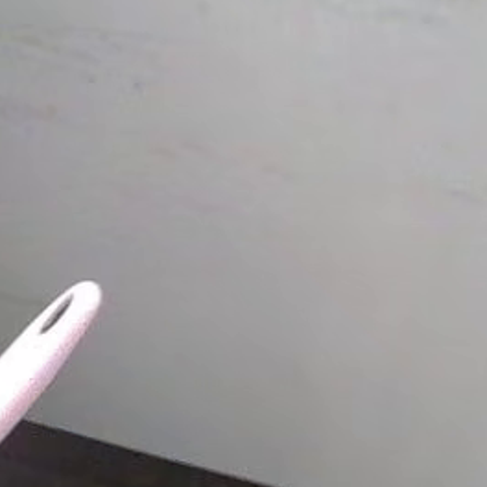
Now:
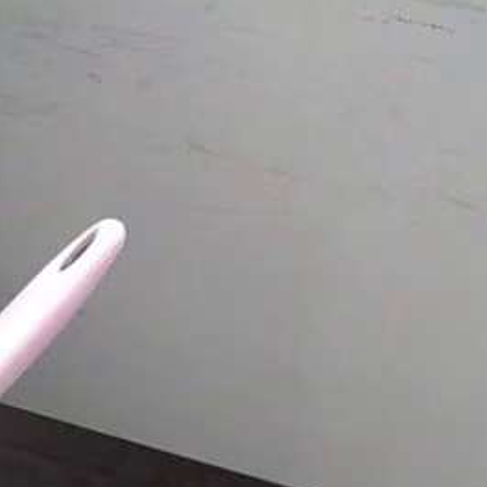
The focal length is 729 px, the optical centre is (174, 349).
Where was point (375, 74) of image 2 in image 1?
[371, 69]
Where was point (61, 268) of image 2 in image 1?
[42, 330]
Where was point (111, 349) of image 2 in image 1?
[117, 349]
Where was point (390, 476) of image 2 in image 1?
[397, 467]
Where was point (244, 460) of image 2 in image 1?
[252, 454]
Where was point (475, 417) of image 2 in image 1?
[480, 407]
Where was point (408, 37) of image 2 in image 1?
[403, 31]
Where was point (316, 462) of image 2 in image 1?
[323, 454]
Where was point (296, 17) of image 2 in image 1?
[289, 14]
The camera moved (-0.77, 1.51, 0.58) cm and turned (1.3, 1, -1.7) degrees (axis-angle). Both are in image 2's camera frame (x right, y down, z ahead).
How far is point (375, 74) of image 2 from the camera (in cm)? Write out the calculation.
Match in image 1: (371, 69)
Lens distortion: small
Without the rotation = (371, 69) rotated by (-1.3, -1, 1.7) degrees = (364, 95)
Disparity in y = 95 - 74 = 21 px
Pixels from centre = 95 - 349 = -254 px
Depth = (focal length × move down - pixels from centre × move ahead) / disparity = (729 × 1.51 - (-254) × 0.58) / 21 = (1100.79 - (-147.32)) / 21 = 1248.11 / 21 = 59.4 cm
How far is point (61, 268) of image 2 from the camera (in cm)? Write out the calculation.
Match in image 1: (42, 330)
Lens distortion: small
Without the rotation = (42, 330) rotated by (-1.3, -1, 1.7) degrees = (29, 342)
Disparity in y = 342 - 268 = 74 px
Pixels from centre = 342 - 349 = -7 px
Depth = (focal length × move down - pixels from centre × move ahead) / disparity = (729 × 1.51 - (-7) × 0.58) / 74 = (1100.79 - (-4.06)) / 74 = 1104.85 / 74 = 14.9 cm
